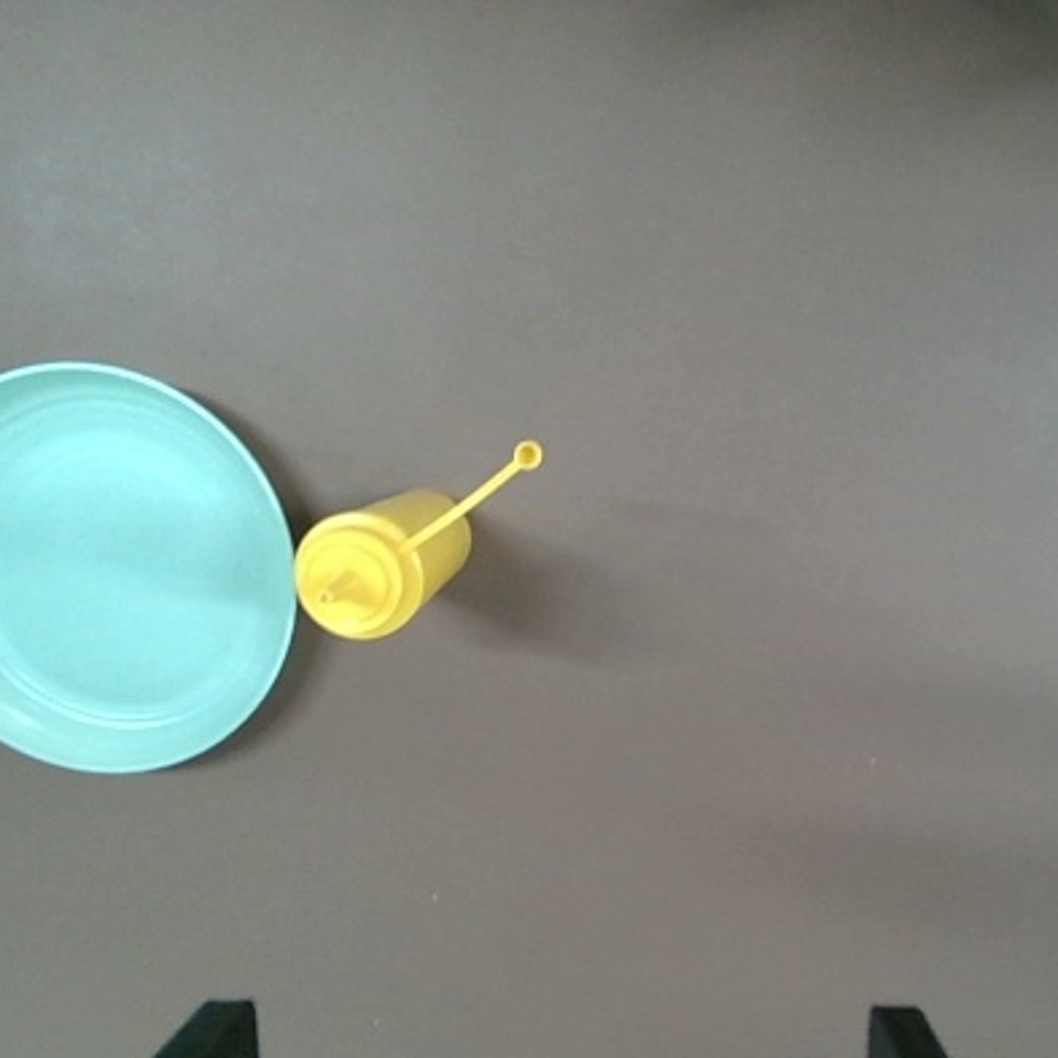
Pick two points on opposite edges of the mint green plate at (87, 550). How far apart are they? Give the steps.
Physical size ≈ 19.9 cm
Edge pixels: (90, 364), (90, 771)
Apparent size = 771 − 364 = 407 px
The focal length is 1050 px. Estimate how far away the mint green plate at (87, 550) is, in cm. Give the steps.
Depth = focal length × physical size / apparent size = 1050 × 19.9 / 407 = 51.3 cm
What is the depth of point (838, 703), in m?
0.54
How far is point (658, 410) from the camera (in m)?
0.51
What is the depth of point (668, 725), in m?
0.54
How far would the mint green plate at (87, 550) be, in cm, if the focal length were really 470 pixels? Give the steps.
Depth = focal length × physical size / apparent size = 470 × 19.9 / 407 = 23.0 cm
